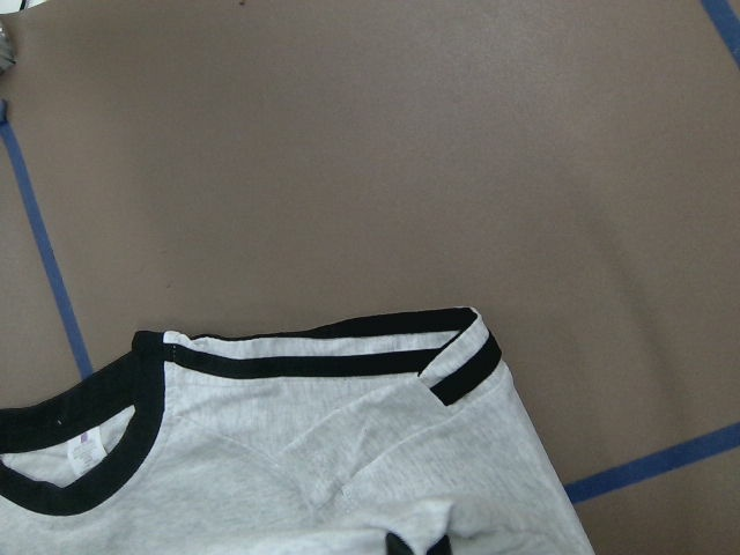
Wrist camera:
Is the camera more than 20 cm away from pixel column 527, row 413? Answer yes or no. yes
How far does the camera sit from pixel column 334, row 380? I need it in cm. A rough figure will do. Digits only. 29
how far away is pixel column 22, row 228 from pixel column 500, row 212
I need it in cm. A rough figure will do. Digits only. 30
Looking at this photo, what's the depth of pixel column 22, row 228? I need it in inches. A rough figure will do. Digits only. 14
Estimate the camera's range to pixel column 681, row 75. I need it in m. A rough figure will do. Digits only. 0.26
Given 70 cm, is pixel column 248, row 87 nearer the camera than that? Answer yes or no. yes
